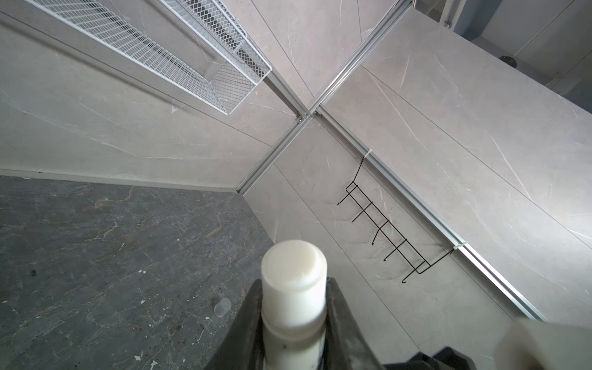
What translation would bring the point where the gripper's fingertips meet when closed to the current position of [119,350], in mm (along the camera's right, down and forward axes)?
(-247, 180, 196)

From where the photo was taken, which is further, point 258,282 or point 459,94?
point 459,94

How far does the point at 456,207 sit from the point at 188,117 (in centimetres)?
80.7

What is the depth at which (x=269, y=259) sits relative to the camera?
0.235ft

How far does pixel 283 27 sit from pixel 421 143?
0.54 metres

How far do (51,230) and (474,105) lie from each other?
1.04 meters

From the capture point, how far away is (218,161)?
70.7 centimetres

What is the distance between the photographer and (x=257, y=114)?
67.7 cm

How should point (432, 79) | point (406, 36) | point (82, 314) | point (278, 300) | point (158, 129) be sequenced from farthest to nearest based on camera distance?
point (406, 36)
point (432, 79)
point (158, 129)
point (82, 314)
point (278, 300)

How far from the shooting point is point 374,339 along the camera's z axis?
26.92 inches

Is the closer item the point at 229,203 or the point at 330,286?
the point at 330,286

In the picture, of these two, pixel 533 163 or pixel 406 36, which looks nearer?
pixel 533 163

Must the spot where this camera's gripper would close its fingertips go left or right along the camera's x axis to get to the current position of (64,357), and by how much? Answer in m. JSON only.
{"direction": "left", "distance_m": 0.281}

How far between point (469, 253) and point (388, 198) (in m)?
0.26

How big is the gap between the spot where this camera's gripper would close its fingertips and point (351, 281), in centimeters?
73.2

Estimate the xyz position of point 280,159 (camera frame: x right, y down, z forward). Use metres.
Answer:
(-0.066, -0.062, 0.895)

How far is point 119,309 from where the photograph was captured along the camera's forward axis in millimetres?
321

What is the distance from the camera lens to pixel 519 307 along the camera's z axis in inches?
21.41

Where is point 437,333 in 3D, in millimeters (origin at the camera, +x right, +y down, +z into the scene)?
(426, 446, 621)

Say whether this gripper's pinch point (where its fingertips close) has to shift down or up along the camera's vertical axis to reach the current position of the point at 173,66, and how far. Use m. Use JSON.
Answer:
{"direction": "up", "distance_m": 0.229}

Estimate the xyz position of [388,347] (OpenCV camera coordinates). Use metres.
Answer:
(0.299, 0.522, 0.667)

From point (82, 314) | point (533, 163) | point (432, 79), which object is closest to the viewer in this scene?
point (82, 314)

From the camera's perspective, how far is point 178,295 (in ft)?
1.32

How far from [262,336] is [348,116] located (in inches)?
31.63

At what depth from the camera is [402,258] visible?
0.68 meters

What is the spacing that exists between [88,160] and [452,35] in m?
1.07

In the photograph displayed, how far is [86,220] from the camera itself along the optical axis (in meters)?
0.37
